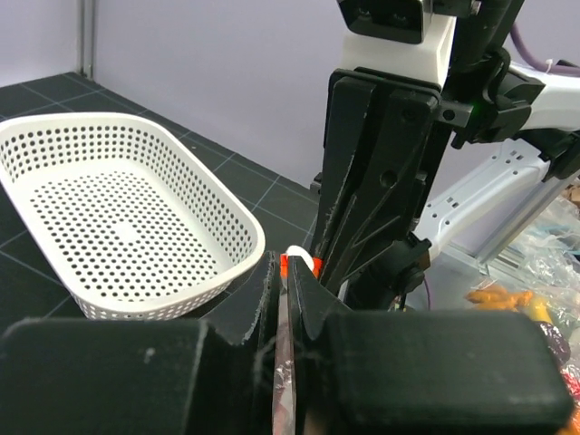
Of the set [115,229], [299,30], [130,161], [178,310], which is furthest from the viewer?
[299,30]

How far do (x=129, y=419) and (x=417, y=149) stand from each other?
17.6 centimetres

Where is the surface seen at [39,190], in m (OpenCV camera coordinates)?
(-0.348, -0.040, 0.488)

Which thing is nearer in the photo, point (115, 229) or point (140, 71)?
point (115, 229)

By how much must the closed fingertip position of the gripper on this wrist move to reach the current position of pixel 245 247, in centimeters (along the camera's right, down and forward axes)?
(-5.9, 2.0, 33.5)

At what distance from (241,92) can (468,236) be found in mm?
577

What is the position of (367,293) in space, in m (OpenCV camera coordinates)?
(0.110, 0.105, 0.509)

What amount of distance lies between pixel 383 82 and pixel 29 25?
31.05 inches

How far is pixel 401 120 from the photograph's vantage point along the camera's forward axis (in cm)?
17.5

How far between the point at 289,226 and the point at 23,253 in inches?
15.35

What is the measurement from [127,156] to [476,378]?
0.641 m

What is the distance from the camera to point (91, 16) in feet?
2.496

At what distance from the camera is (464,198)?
0.465 meters

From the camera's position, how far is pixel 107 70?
0.820 m

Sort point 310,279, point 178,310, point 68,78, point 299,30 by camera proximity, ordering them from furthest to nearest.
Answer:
point 68,78
point 299,30
point 178,310
point 310,279

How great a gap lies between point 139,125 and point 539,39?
65.8cm

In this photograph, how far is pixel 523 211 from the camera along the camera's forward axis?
2.264 feet

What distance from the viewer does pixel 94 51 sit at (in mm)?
804

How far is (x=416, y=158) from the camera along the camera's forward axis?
0.185m

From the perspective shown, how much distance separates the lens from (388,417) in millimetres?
29

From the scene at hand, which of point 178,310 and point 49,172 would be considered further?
point 49,172

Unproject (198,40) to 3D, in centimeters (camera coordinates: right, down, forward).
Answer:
(-19.1, -36.8, 72.5)

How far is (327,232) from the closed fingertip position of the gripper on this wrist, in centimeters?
5.2

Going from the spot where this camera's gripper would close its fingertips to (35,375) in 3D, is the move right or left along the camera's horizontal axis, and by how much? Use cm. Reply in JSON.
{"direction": "left", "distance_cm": 1.9}

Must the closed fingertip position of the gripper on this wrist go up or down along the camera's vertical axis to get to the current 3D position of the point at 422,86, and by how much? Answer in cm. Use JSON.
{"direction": "up", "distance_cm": 8.5}

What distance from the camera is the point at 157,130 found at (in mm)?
567

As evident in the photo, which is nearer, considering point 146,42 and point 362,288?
point 362,288
